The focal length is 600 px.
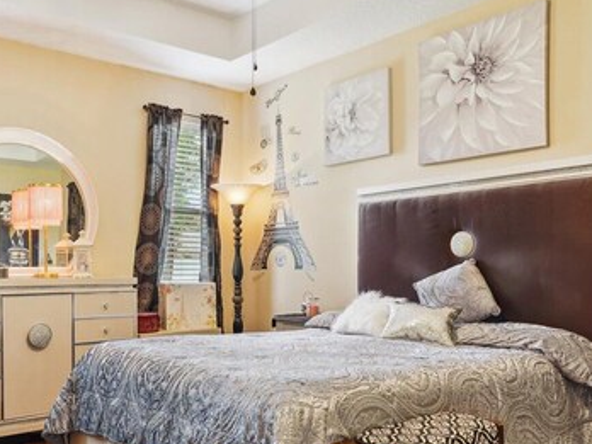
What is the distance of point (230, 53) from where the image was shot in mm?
4722

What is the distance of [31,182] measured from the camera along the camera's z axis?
4.09 metres

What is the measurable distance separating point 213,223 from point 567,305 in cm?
282

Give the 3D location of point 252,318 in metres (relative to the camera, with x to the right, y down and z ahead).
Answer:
(-0.39, 0.86, 5.24)

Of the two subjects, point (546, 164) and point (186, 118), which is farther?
point (186, 118)

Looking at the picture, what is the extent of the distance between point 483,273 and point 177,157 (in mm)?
2649

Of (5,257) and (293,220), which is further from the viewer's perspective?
(293,220)

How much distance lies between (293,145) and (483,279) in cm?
210

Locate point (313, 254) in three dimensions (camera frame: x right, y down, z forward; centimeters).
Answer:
(13, 26, 473)

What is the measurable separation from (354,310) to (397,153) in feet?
4.14

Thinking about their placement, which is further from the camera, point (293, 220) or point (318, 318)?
point (293, 220)

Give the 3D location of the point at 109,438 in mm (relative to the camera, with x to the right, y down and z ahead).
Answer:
(-774, 897, 2371)

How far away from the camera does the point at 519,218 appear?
3.36 meters

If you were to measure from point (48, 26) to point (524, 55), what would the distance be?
2.91 metres

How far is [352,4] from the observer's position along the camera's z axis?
3827 mm

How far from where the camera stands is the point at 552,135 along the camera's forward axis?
3.45 metres

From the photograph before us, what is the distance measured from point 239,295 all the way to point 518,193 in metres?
2.29

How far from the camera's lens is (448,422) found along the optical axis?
1759mm

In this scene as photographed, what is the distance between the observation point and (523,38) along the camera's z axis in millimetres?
3560

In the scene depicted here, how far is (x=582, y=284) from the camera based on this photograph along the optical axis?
3.08m

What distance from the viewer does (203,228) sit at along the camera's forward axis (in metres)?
5.01

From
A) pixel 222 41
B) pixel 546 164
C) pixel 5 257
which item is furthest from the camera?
pixel 222 41

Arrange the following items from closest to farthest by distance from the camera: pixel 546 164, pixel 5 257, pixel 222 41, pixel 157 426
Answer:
pixel 157 426, pixel 546 164, pixel 5 257, pixel 222 41
